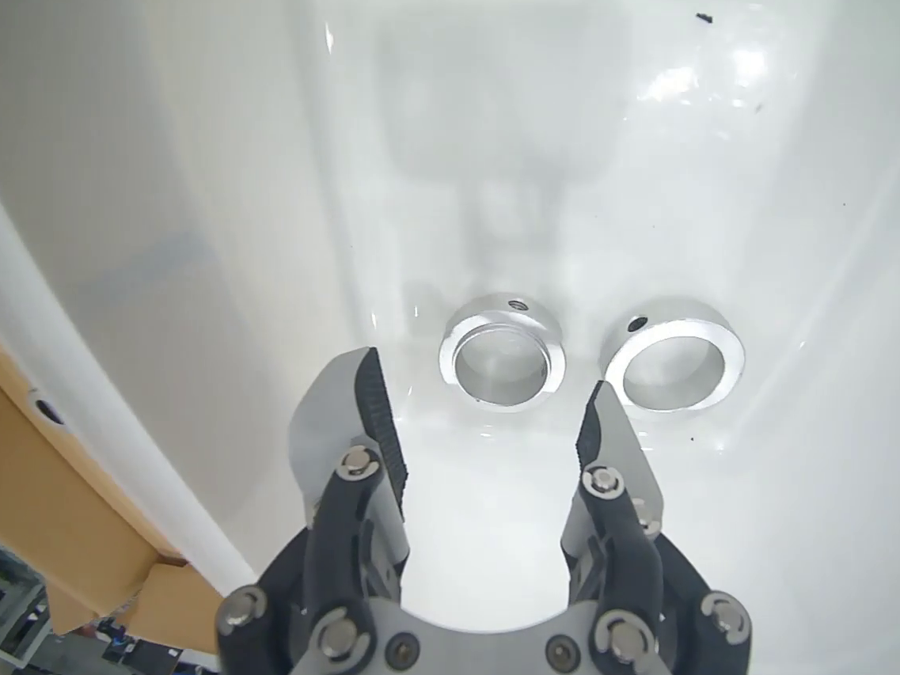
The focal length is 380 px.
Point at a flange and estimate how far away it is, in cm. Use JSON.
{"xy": [501, 349], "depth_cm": 15.4}
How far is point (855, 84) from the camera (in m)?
0.090
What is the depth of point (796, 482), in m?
0.195
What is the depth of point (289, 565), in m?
0.074
